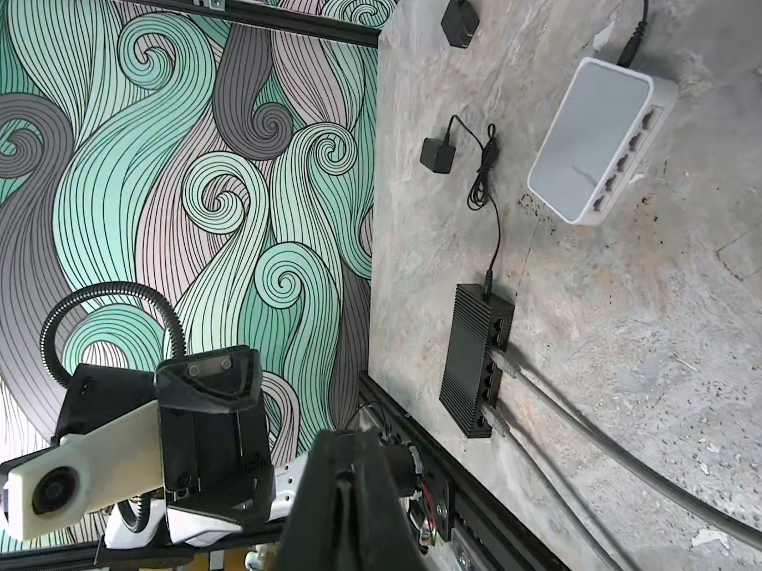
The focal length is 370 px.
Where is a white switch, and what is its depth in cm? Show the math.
Position in the image: (591, 139)
Edge pixels: (552, 121), (641, 162)
Size in the image = √((641 − 552)² + (162 − 121)²) = 98 px
True size ≈ 7.1 cm
Depth = focal length × true size / size in the image = 370 × 7.1 / 98 = 26.8 cm
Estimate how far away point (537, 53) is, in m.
0.364
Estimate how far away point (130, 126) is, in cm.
77.4
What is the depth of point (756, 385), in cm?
19.5
